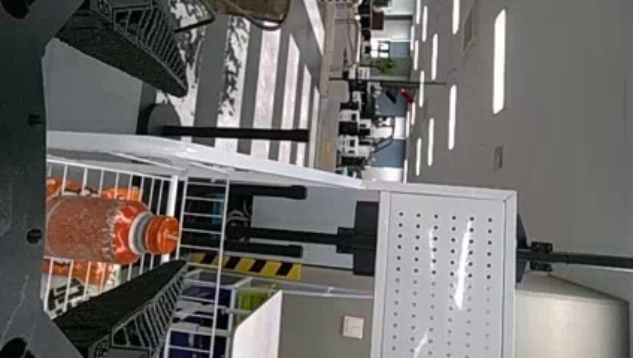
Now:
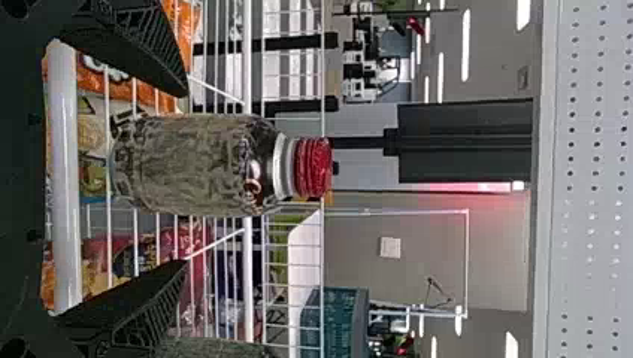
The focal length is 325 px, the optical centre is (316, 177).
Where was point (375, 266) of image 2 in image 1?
[337, 345]
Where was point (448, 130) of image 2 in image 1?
hidden
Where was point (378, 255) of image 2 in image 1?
[340, 334]
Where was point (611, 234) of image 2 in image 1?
out of view
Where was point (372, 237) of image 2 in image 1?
[335, 316]
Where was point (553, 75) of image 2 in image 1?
[381, 296]
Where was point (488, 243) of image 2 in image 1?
hidden
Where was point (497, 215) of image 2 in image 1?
hidden
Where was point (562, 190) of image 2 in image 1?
out of view
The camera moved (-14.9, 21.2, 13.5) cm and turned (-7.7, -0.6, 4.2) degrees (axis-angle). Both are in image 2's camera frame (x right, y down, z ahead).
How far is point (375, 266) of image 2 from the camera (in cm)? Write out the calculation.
In image 1: (337, 345)
Lens distortion: small
Without the rotation = (337, 345) rotated by (7.7, 0.6, -4.2) degrees = (349, 291)
Disparity in x = 349 − 375 = -26 px
Pixels from centre = 349 − 316 = 33 px
Depth = (focal length × move right − pixels from centre × move ahead) / disparity = (325 × (-14.9) − 33 × 13.5) / (-26) = (-4842.5 − 445.5) / (-26) = -5288 / (-26) = 203.4 cm
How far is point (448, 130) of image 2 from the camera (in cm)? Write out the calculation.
In image 1: hidden, so can't triangulate
Depth by eye ≈ 126.7 cm
